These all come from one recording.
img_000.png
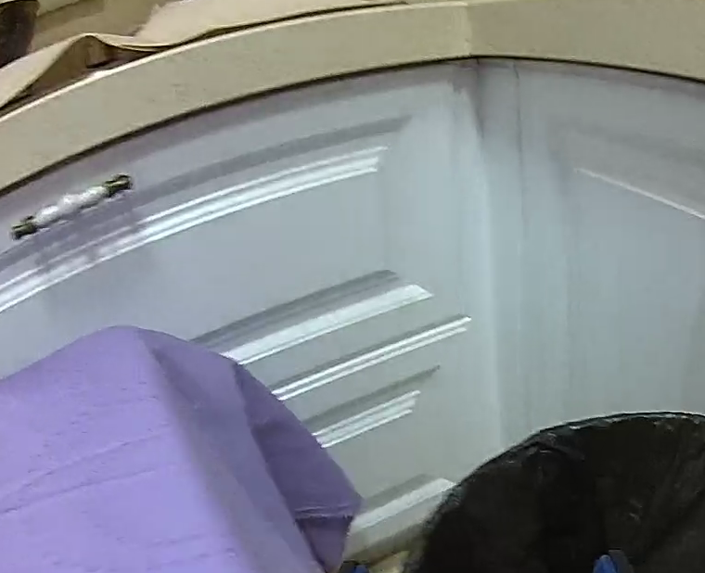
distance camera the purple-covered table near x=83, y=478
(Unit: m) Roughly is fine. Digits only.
0.23
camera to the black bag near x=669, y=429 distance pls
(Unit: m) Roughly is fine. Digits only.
0.29
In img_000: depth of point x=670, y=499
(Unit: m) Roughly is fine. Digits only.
0.29
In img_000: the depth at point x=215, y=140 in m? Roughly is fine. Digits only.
0.51
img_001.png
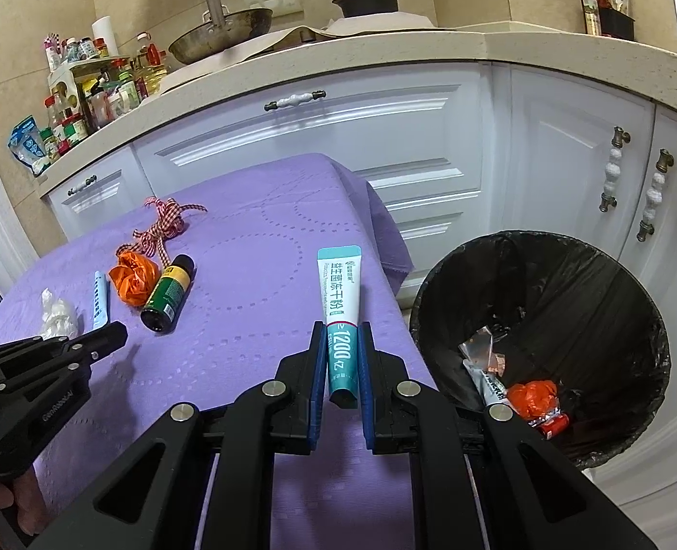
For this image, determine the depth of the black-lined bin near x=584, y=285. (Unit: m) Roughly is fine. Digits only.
0.26
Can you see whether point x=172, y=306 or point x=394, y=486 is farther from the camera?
point x=172, y=306
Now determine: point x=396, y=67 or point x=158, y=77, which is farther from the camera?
point x=158, y=77
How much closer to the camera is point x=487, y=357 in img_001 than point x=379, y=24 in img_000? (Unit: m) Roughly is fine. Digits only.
0.19
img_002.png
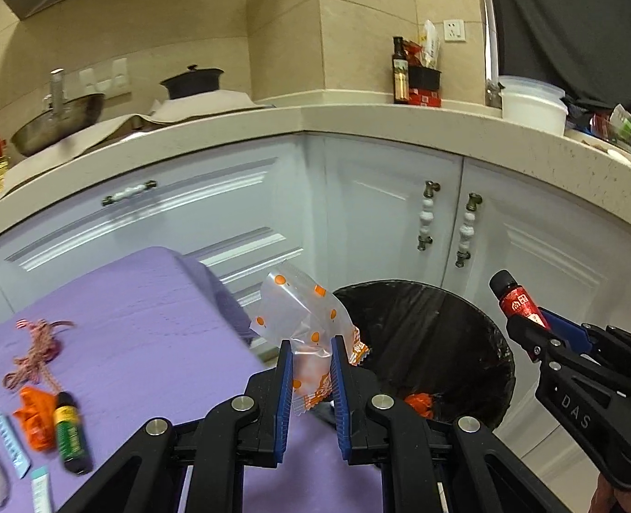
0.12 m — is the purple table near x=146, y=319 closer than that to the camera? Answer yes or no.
No.
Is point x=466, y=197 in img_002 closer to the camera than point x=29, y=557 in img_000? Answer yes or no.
No.
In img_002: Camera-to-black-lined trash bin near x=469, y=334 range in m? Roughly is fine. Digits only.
0.34
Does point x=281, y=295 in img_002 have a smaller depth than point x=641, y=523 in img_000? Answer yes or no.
Yes.
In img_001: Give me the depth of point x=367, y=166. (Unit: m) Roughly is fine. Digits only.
0.60
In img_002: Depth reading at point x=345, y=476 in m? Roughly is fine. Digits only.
0.13
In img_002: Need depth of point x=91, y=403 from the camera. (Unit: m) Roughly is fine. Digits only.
0.15
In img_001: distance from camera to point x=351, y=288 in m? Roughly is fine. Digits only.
0.14
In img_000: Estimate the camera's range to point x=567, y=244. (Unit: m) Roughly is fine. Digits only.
0.53
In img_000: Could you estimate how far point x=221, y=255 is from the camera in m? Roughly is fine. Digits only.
0.56
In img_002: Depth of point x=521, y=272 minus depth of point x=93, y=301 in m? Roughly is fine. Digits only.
0.05
